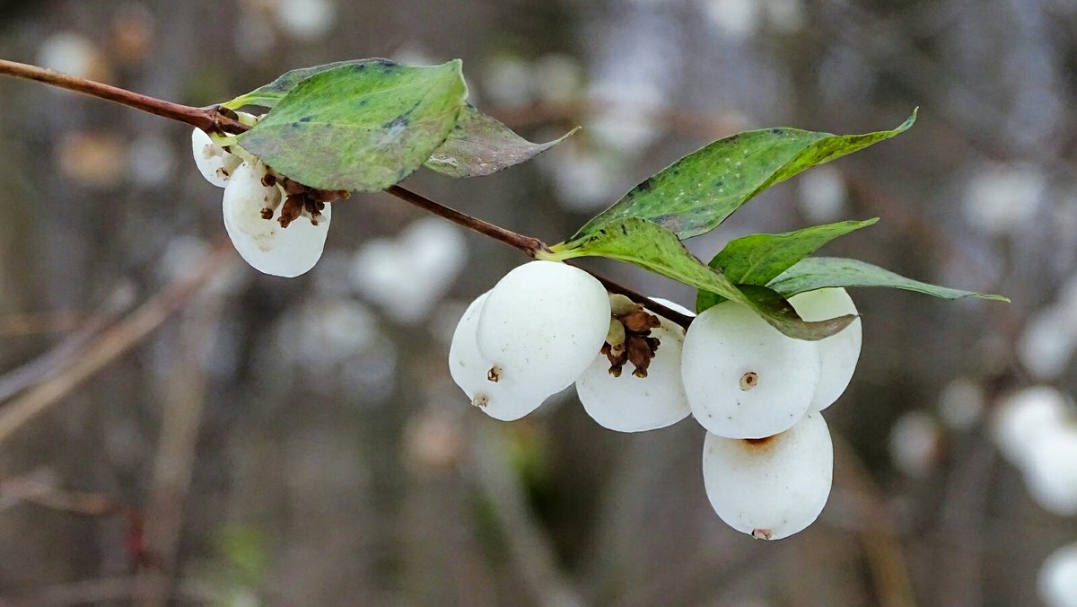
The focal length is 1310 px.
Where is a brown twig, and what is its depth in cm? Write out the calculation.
Position in the image: (529, 248)
Opposite edges: (389, 188), (691, 320)
Size in the image = √((691 − 389)² + (320 − 188)²) = 330 px
True size ≈ 3.0 cm
Distance = focal length × true size ÷ size in the image = 1310 × 3.0 ÷ 330 = 11.9 cm
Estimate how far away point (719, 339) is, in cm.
11.6
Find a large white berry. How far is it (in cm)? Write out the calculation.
Position in the image: (747, 373)
Opposite edges: (688, 333), (803, 414)
Size in the image = √((803 − 688)² + (414 − 333)²) = 141 px
True size ≈ 1.3 cm
Distance = focal length × true size ÷ size in the image = 1310 × 1.3 ÷ 141 = 12.1 cm
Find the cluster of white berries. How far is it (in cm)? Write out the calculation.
Position in the image: (672, 381)
Opposite edges: (465, 316), (827, 433)
Size in the image = √((827 − 465)² + (433 − 316)²) = 380 px
True size ≈ 3.5 cm
Distance = focal length × true size ÷ size in the image = 1310 × 3.5 ÷ 380 = 12.1 cm
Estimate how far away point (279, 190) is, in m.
0.12
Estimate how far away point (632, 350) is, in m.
0.12
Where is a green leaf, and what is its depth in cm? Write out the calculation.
Position in the image: (731, 176)
Opposite edges: (572, 237), (915, 111)
Size in the image = √((915 − 572)² + (237 − 111)²) = 365 px
True size ≈ 3.5 cm
Distance = focal length × true size ÷ size in the image = 1310 × 3.5 ÷ 365 = 12.6 cm
